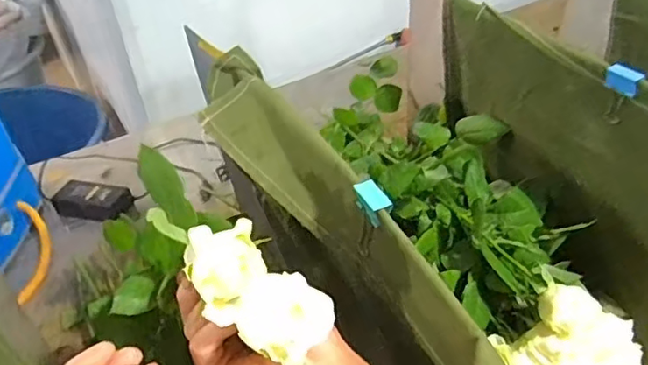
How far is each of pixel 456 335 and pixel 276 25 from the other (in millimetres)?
1190

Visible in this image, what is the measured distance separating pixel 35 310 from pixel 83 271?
8.3cm

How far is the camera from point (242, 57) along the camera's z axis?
57.4 centimetres

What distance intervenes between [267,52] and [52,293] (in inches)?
30.93

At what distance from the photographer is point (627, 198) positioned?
570mm

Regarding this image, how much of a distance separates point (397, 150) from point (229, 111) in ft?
1.20

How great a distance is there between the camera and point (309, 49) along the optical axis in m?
1.45

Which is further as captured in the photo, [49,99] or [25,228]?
[49,99]

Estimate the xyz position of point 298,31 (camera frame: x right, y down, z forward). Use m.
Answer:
(-0.057, -0.362, 1.429)

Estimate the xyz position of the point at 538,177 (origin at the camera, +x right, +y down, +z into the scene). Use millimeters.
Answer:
(264, -6, 692)

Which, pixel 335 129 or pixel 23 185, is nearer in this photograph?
pixel 335 129

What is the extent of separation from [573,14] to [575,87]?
0.47 m

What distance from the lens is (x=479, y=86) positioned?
0.71m

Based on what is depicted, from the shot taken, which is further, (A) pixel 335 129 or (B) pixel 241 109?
(A) pixel 335 129

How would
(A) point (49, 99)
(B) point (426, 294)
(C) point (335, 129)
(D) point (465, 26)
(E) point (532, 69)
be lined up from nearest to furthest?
1. (B) point (426, 294)
2. (E) point (532, 69)
3. (D) point (465, 26)
4. (C) point (335, 129)
5. (A) point (49, 99)

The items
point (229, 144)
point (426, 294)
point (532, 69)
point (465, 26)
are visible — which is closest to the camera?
point (426, 294)

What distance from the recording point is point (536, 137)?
0.66 metres

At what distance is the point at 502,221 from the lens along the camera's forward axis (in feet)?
2.14

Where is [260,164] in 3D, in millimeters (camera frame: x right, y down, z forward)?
(-54, -16, 525)

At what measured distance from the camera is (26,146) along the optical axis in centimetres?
205.8

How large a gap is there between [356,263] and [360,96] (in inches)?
18.92

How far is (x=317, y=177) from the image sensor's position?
0.48m

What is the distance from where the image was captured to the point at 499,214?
2.144 feet
